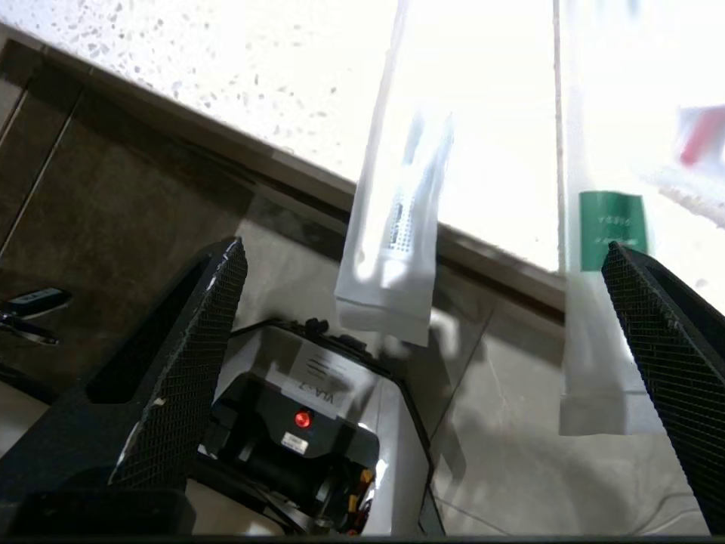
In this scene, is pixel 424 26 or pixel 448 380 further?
pixel 448 380

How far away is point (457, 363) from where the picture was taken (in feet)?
3.358

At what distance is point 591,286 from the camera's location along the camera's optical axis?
170 millimetres

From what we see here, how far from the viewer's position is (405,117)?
18.3cm

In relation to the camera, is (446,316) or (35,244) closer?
(35,244)

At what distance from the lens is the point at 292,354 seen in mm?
820

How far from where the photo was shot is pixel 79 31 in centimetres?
21.8

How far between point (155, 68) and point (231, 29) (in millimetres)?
36

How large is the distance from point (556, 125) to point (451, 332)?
87.3 cm

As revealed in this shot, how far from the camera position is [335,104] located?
201 mm

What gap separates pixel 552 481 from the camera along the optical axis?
97.4cm

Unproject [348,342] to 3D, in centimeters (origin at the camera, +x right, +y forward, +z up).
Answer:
(-2.8, 105.3, -15.1)

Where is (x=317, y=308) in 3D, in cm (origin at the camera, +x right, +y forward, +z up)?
(-9.6, 107.5, -8.0)

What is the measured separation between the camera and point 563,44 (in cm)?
17.9

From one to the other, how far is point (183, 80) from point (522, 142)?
0.143 metres

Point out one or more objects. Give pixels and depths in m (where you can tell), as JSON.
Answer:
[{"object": "plain wrapped toothbrush", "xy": [394, 220], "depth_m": 0.182}, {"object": "green label", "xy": [600, 248]}]

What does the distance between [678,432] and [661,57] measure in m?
0.161

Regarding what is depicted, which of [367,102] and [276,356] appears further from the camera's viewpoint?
[276,356]
